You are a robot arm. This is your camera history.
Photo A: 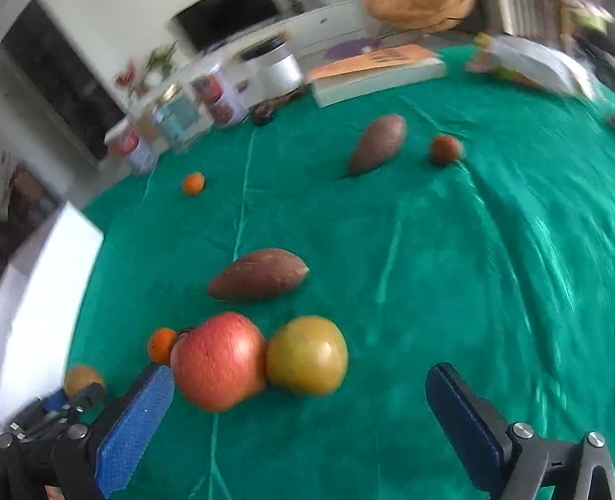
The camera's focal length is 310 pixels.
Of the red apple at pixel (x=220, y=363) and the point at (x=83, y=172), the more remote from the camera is the point at (x=83, y=172).
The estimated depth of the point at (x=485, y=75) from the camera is 35.4 cm.
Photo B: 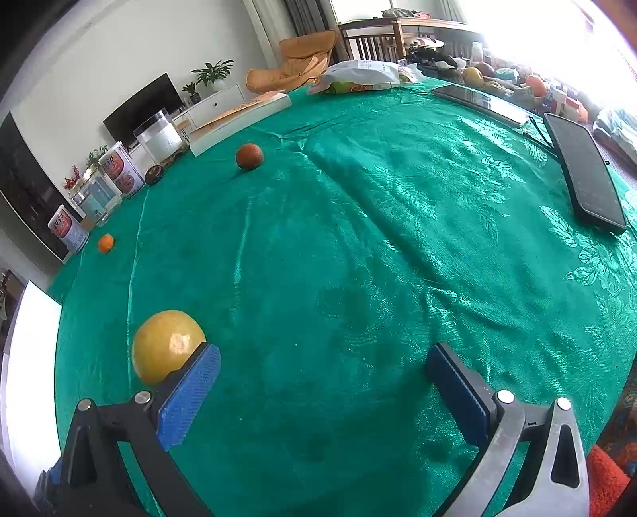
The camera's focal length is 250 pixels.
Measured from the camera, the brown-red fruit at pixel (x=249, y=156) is 24.6 cm away.
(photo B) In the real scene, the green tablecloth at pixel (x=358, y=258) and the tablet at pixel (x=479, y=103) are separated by 32.4 cm, point to point.
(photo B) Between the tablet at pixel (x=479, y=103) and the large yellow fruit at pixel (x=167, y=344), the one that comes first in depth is the large yellow fruit.
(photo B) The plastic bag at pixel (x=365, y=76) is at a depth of 31.7 cm.
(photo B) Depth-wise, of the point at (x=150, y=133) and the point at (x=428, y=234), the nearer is the point at (x=428, y=234).
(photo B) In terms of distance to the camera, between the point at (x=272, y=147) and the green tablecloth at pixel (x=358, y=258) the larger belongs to the point at (x=272, y=147).
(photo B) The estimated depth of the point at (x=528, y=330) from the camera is 9.7 cm.
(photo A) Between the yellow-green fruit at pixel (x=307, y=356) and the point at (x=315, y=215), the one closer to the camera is the yellow-green fruit at pixel (x=307, y=356).
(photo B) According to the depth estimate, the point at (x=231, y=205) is 22.8 cm from the camera.
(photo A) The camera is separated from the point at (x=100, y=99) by 237.8 cm.
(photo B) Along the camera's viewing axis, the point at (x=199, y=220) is 23.2 cm out.
